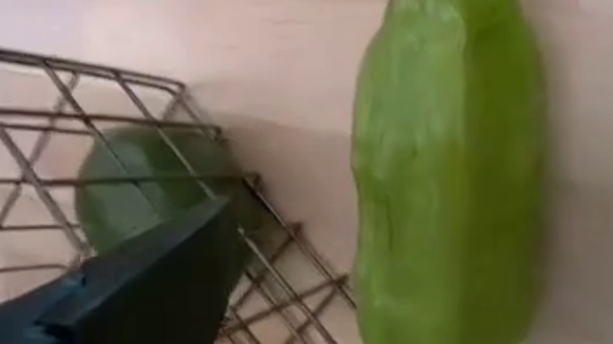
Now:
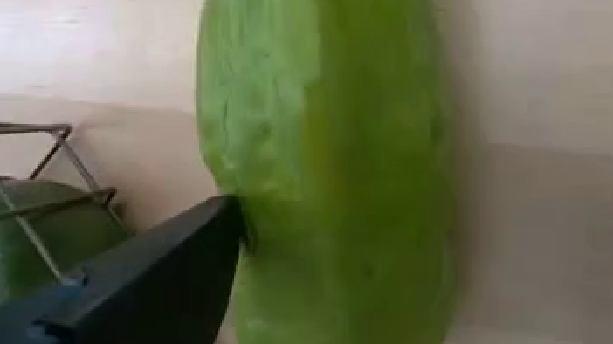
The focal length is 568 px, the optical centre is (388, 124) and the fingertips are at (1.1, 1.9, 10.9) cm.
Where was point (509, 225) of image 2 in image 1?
[586, 248]
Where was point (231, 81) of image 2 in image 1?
[388, 113]
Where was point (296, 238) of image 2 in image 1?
[429, 237]
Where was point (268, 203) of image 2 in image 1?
[410, 209]
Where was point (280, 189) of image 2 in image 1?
[421, 199]
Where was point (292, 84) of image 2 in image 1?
[441, 120]
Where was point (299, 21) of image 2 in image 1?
[449, 73]
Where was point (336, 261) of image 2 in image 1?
[456, 259]
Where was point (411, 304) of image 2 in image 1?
[511, 299]
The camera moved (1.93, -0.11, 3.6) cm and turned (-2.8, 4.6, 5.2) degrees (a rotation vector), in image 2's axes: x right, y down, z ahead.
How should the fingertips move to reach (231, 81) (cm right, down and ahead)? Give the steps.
In image 1: (388, 113)
Lens distortion: small
Without the rotation = (388, 113) rotated by (2.8, -4.6, -5.2) degrees = (340, 87)
Parallax in x = 340 - 231 = 109 px
Pixels from centre = 340 - 388 = -48 px
Depth = (focal length * move right - pixels from centre * move ahead) / parallax = (568 * 1.93 - (-48) * 3.6) / 109 = (1096.24 - (-172.8)) / 109 = 1269.04 / 109 = 11.6 cm
Right of the camera = (x - centre x) * depth / focal length = (231 - 388) * 11.6 / 568 = -3.2 cm
Down from the camera = (y - centre y) * depth / focal length = (81 - 124) * 11.6 / 568 = -0.9 cm
From the fingertips = (right, down, depth) - fingertips = (-3.2, -0.9, 11.6) - (1.1, 1.9, 10.9) = (-4.3, -2.8, 0.7) cm
If I closed now, would that point be between the fingertips? no
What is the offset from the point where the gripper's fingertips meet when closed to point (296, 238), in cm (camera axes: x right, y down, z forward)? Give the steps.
In image 1: (429, 237)
Lens distortion: small
Without the rotation = (429, 237) rotated by (2.8, -4.6, -5.2) degrees = (392, 206)
Parallax in x = 392 - 296 = 96 px
Pixels from centre = 392 - 388 = 4 px
Depth = (focal length * move right - pixels from centre * move ahead) / parallax = (568 * 1.93 - 4 * 3.6) / 96 = (1096.24 - 14.4) / 96 = 1081.84 / 96 = 11.3 cm
Right of the camera = (x - centre x) * depth / focal length = (296 - 388) * 11.3 / 568 = -1.8 cm
Down from the camera = (y - centre y) * depth / focal length = (238 - 124) * 11.3 / 568 = 2.3 cm
From the fingertips = (right, down, depth) - fingertips = (-1.8, 2.3, 11.3) - (1.1, 1.9, 10.9) = (-2.9, 0.4, 0.4) cm
If I closed now, would that point be between the fingertips? maybe
